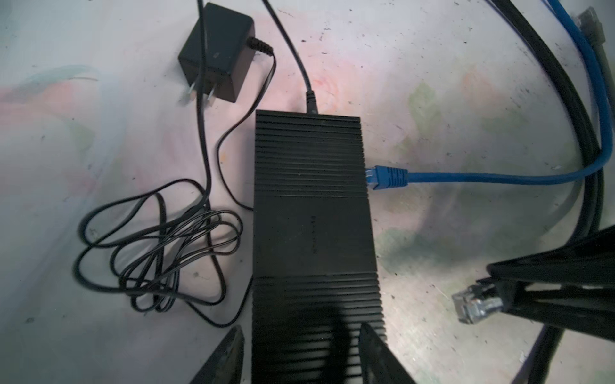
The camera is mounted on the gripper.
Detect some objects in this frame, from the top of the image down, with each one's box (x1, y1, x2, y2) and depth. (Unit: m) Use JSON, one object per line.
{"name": "blue ethernet cable", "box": [366, 0, 613, 189], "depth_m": 0.139}
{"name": "thin black cable", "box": [72, 0, 252, 328], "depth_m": 0.121}
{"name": "thin black cable", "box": [262, 0, 318, 114], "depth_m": 0.146}
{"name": "black power adapter", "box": [178, 3, 255, 102], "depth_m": 0.138}
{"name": "black network switch", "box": [252, 110, 384, 383], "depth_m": 0.108}

